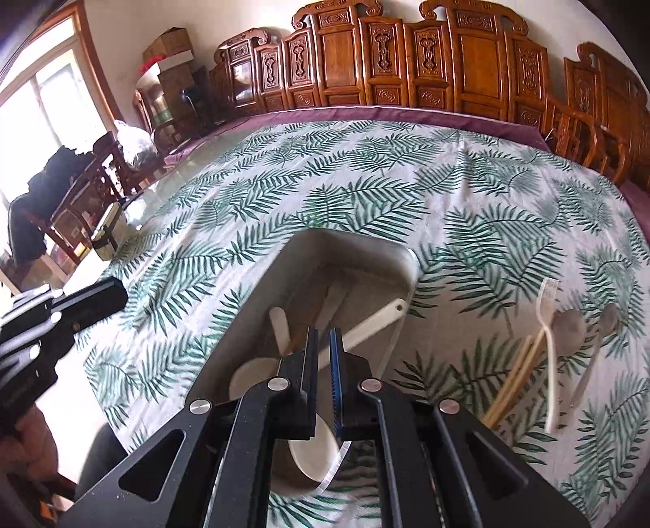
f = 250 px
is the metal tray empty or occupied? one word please occupied
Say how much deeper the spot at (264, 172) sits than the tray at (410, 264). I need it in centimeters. 26.9 cm.
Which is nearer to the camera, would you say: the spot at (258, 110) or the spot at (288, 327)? The spot at (288, 327).
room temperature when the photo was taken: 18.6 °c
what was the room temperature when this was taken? the room was at 18.6 °c.
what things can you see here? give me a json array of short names ["metal tray", "spoons", "fork", "wooden utensils", "leaf-print cloth", "carved wooden headboard", "wooden chairs", "cardboard box", "window", "black gripper"]
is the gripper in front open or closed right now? slightly open
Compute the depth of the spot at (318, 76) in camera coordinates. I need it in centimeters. 105.8 cm.
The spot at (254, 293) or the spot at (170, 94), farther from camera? The spot at (170, 94).
